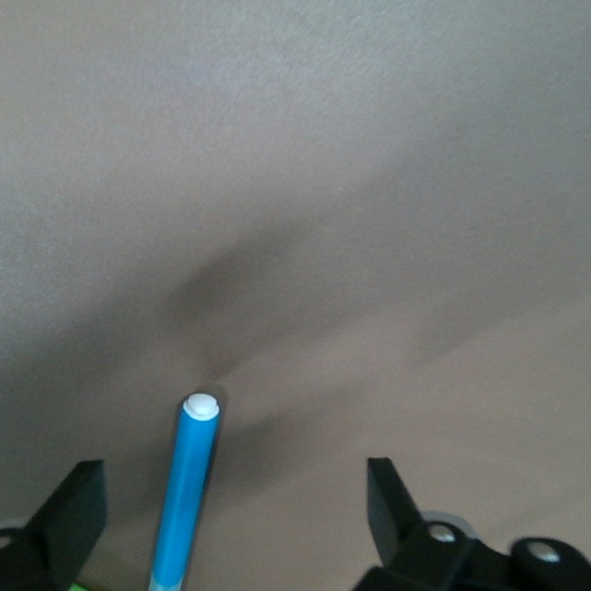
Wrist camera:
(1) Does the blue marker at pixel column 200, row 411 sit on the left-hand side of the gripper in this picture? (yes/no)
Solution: yes
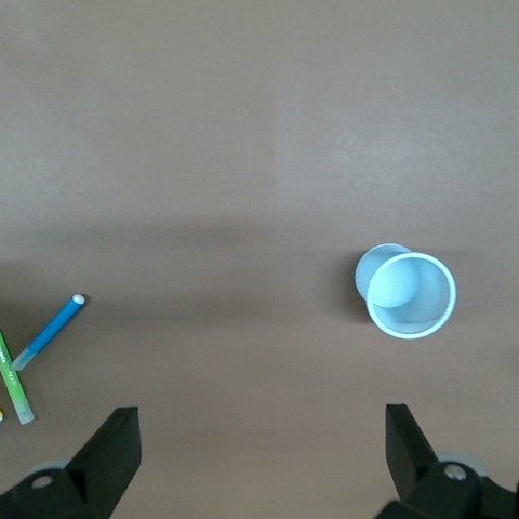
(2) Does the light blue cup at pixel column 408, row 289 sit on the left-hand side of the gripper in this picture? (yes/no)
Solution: no
